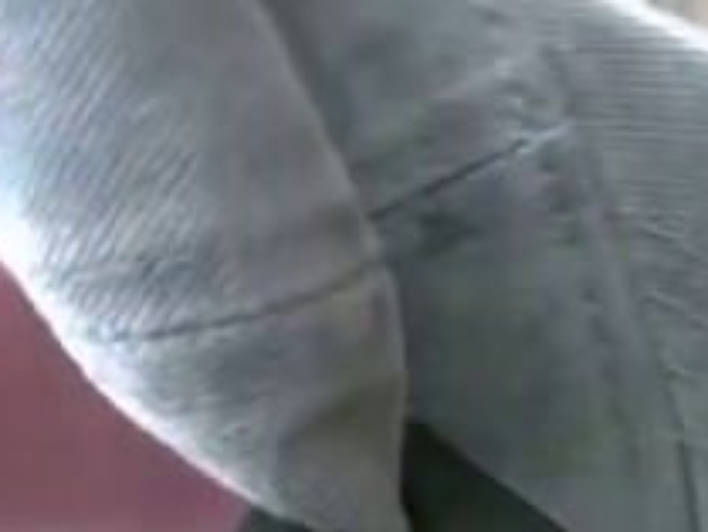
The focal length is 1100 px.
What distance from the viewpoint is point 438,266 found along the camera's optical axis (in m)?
0.103

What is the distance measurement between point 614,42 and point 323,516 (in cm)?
5.9

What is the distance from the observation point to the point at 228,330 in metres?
0.088

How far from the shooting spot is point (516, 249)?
4.10 inches

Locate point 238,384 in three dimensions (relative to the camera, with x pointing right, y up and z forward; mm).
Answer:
(-10, -10, 88)

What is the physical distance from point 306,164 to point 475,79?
21 mm

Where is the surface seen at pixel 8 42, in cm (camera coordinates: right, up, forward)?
(-2.9, 1.9, 8.8)

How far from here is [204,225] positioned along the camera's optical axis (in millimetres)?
87

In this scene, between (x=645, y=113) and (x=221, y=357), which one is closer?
(x=221, y=357)

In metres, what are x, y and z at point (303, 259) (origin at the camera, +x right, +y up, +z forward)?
(-0.004, 0.001, 0.089)

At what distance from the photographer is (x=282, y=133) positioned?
9.0 cm

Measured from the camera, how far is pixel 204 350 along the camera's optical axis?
0.088m

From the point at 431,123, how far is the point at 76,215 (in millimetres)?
34

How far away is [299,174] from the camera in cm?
9.0

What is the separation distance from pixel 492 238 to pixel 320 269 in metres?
0.021

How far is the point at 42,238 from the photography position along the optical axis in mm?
89

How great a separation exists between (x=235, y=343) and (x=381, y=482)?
1.6 cm

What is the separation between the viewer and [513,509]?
8.4 cm

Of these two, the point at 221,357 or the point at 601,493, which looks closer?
the point at 221,357
